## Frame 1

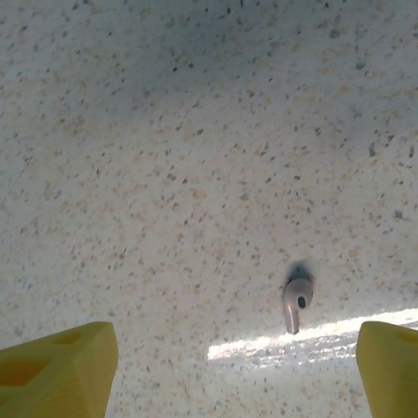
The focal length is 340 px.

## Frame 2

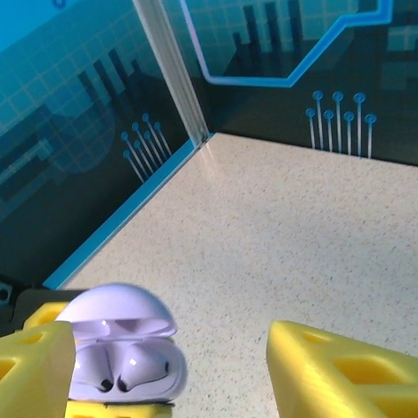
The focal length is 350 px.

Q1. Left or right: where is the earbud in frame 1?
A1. right

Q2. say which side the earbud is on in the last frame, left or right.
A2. left

